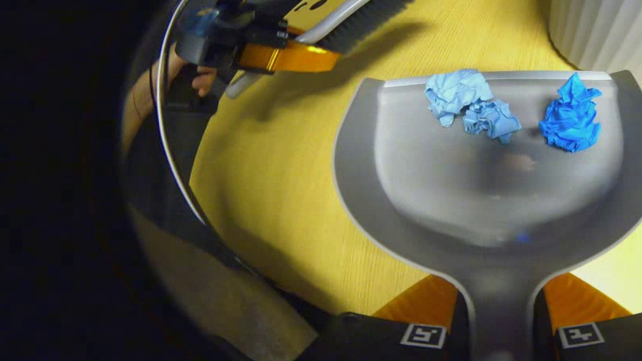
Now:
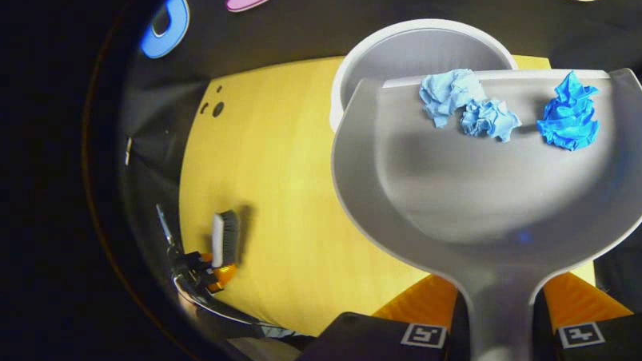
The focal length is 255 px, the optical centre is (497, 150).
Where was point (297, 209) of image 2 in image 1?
hidden
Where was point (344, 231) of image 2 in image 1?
hidden
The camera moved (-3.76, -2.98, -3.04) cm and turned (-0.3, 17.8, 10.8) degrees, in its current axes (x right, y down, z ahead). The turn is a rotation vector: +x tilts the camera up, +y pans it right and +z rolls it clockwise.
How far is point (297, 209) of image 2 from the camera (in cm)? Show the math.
Match in image 1: hidden, so can't triangulate
Depth by eye: about 29.3 cm
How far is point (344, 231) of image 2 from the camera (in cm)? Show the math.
Match in image 1: hidden, so can't triangulate
Depth by eye: about 30.7 cm
